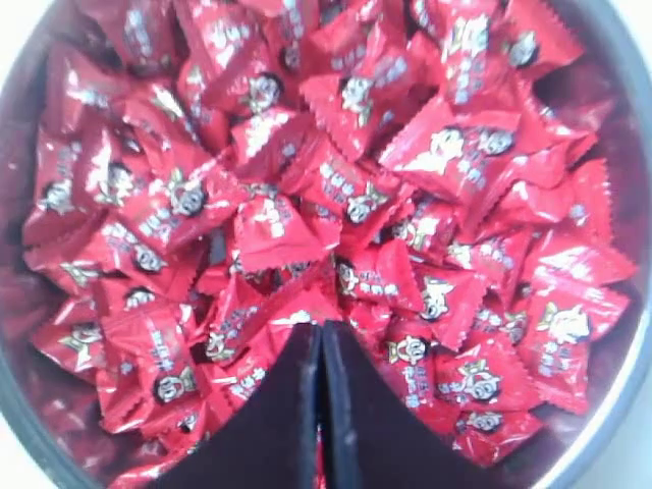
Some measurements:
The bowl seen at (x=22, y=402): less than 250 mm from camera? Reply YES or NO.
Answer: YES
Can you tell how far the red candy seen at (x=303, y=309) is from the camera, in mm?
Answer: approx. 172 mm
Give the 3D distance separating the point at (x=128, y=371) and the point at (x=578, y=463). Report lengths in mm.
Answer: approx. 156 mm
